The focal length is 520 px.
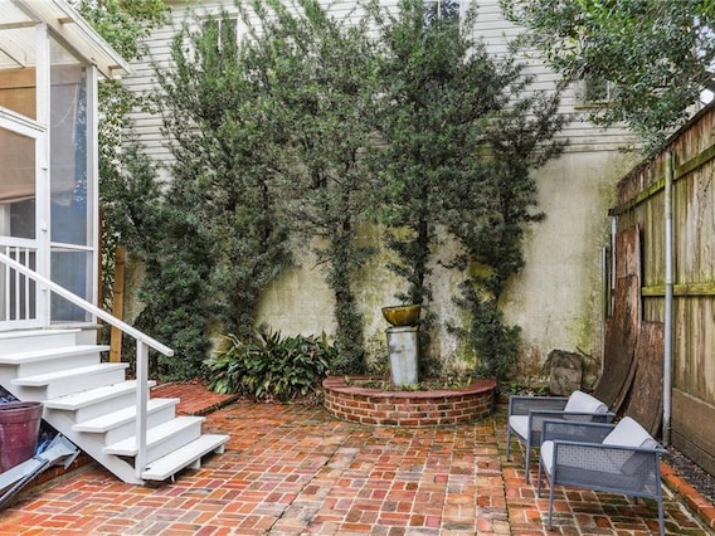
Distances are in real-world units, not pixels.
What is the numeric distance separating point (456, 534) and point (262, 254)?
4.81m

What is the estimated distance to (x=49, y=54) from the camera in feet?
17.1

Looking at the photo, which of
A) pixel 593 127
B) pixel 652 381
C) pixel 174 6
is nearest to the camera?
pixel 652 381

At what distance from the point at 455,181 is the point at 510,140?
1073 millimetres

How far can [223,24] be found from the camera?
7357 mm

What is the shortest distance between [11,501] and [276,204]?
452cm

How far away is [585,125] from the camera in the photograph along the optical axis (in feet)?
22.0

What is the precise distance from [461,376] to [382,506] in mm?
3516

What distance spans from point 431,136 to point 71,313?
429 cm

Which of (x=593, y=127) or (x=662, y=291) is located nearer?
(x=662, y=291)

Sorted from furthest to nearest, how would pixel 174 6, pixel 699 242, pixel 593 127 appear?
pixel 174 6
pixel 593 127
pixel 699 242

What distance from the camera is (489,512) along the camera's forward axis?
3.25 m

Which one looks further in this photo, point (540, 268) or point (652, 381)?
point (540, 268)

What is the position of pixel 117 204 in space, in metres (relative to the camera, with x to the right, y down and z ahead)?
(-3.25, -0.86, 7.09)

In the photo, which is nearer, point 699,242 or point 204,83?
point 699,242

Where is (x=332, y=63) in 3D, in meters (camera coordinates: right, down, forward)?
(-0.31, -2.59, 6.56)

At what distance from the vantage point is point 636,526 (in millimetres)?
3046

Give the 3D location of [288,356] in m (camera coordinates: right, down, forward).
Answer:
(-0.88, 1.14, 6.69)

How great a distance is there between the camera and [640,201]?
5250 millimetres

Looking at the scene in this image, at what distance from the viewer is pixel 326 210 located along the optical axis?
6660 mm

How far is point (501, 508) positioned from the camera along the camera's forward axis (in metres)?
3.31

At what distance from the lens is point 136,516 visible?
329cm

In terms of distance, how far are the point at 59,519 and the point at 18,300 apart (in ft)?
7.52
